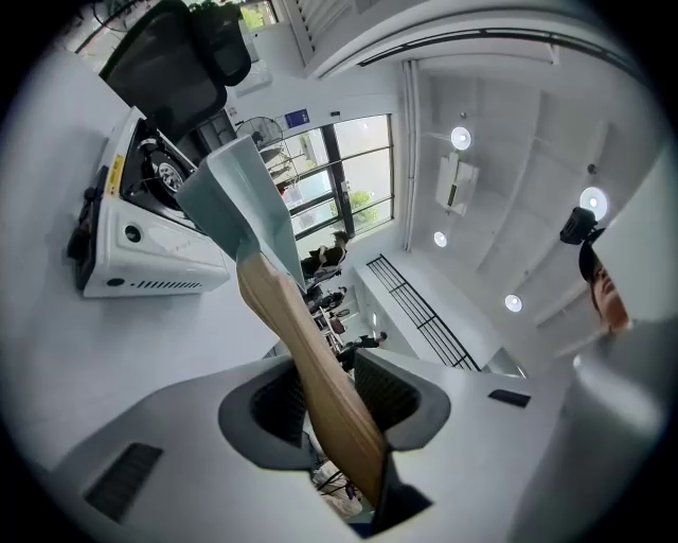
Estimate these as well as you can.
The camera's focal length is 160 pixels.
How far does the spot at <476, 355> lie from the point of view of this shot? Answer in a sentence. The spot at <476, 355> lies at roughly 3.17 m from the camera.
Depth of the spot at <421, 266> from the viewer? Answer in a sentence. Looking through the camera, the spot at <421, 266> is about 5.19 m away.
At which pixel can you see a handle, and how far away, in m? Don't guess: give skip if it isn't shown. <319, 372>, 0.08 m
